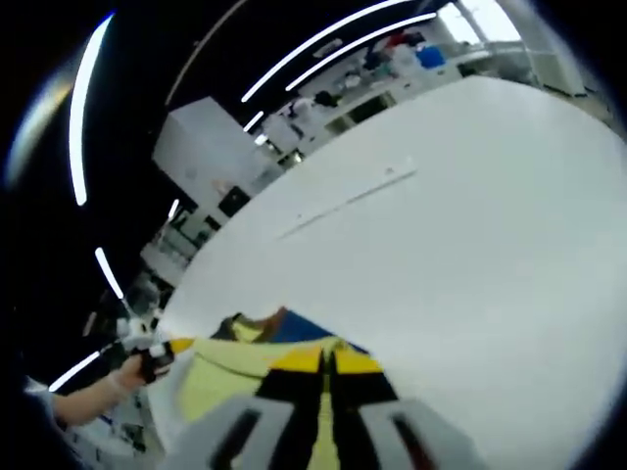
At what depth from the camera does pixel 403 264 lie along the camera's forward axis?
181 mm

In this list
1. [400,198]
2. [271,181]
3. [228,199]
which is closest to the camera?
[400,198]

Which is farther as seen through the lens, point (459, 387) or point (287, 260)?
point (287, 260)

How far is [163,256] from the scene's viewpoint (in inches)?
183.79

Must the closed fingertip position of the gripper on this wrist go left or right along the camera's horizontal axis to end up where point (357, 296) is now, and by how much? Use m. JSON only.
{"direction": "right", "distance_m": 0.022}

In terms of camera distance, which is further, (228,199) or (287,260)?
(228,199)

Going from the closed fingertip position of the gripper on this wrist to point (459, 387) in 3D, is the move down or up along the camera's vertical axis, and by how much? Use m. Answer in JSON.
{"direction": "down", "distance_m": 0.026}

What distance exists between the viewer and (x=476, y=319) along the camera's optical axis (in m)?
0.104

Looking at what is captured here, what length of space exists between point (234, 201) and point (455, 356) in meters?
2.715

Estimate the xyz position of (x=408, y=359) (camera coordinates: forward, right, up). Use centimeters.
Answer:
(12.1, 6.0, -7.5)

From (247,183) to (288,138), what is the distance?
880 mm

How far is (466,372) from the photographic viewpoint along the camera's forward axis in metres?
0.086

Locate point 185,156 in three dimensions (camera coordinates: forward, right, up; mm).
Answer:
(2242, -1976, 1400)

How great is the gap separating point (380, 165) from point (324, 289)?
25.3 centimetres

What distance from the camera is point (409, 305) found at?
0.492 feet

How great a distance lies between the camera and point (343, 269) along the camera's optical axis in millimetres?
233

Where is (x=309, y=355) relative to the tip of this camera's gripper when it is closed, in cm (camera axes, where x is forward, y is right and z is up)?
(-3.1, -1.8, 0.2)

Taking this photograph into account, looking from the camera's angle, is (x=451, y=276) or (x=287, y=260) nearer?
(x=451, y=276)

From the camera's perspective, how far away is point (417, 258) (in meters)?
0.173

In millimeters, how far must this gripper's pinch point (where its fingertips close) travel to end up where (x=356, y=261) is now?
112

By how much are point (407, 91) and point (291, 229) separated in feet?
6.480

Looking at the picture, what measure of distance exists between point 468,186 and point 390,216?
0.341 feet

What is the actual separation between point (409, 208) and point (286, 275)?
0.199 meters

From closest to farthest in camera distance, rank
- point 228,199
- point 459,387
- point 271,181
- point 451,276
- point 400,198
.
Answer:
point 459,387 < point 451,276 < point 400,198 < point 228,199 < point 271,181

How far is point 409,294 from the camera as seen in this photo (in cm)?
15.7

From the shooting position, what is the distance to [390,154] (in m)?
0.350

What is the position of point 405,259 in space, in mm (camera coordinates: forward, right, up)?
(183, 78, -7)
